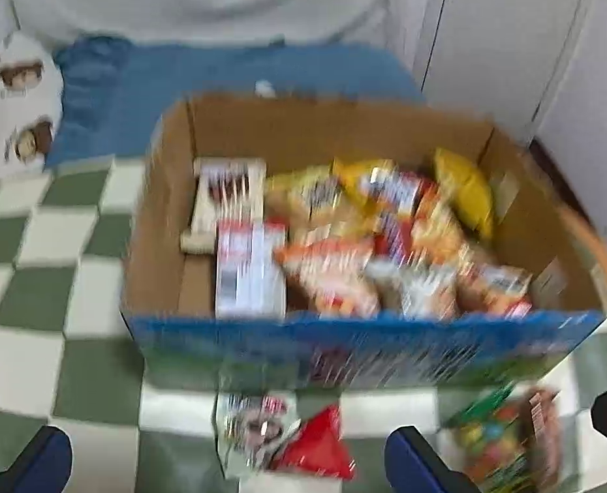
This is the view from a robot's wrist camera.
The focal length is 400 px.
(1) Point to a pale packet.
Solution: (x=252, y=432)
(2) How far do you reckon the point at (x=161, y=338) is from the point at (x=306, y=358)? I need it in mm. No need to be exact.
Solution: 85 mm.
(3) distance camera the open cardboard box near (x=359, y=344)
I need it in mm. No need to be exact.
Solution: 221 mm.
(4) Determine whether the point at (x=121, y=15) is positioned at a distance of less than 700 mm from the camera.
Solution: No.
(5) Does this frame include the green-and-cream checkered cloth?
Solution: Yes.
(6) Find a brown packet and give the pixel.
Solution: (x=544, y=432)
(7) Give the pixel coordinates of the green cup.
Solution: Green cup not found.
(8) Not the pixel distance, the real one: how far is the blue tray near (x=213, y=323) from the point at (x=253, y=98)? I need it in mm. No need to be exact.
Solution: Not visible.
